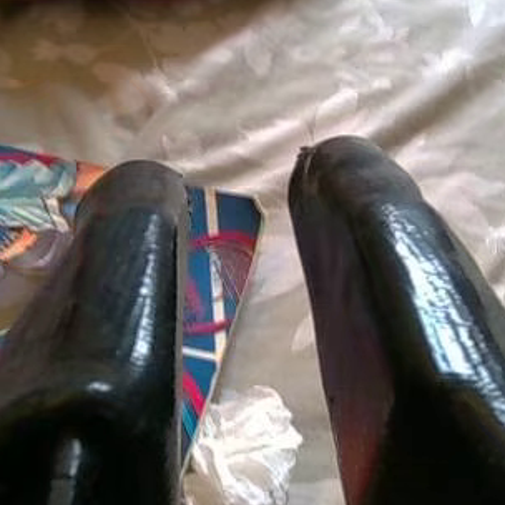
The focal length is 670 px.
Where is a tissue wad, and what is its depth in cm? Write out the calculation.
Location: (236, 467)
Edge pixels: (190, 447), (289, 480)
Span in the image = √((289 − 190)² + (480 − 447)²) = 104 px
Real span ≈ 3.9 cm
Depth = focal length × real span / span in the image = 670 × 3.9 / 104 = 25.1 cm
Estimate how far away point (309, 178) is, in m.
0.103
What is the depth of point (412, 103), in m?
0.383
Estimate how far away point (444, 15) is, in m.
0.430
